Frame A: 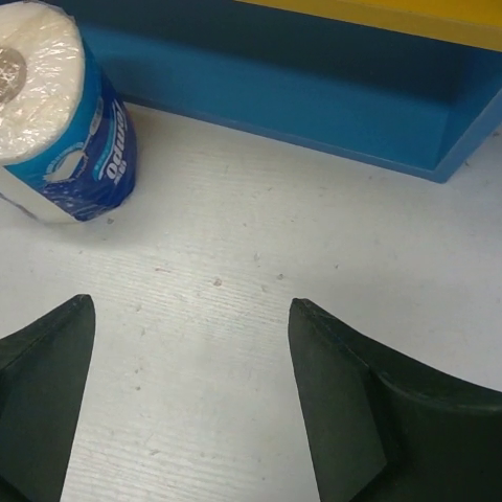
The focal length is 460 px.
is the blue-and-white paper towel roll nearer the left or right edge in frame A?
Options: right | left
left
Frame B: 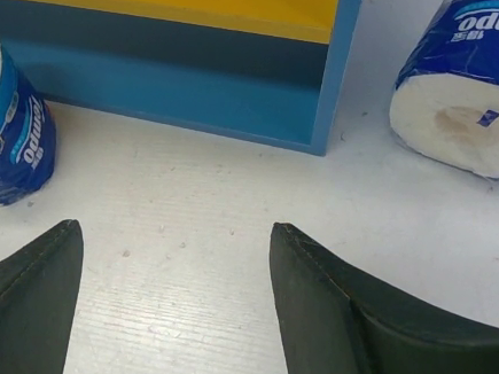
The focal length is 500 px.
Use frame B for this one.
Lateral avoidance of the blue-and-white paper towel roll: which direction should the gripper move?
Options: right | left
left
